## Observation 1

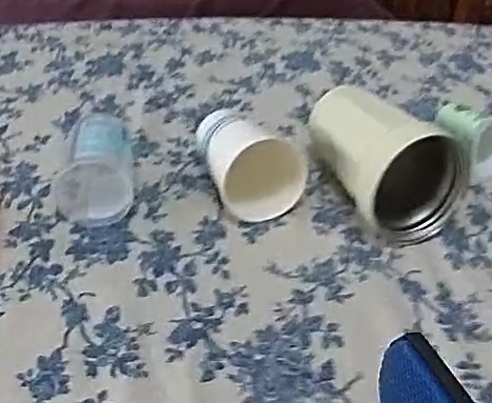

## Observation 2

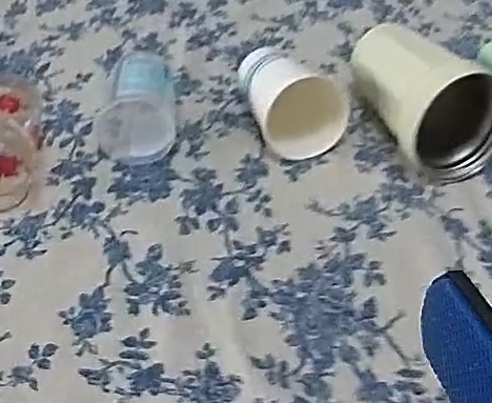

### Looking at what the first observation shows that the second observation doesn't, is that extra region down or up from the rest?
Up

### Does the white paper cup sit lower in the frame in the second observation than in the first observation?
No

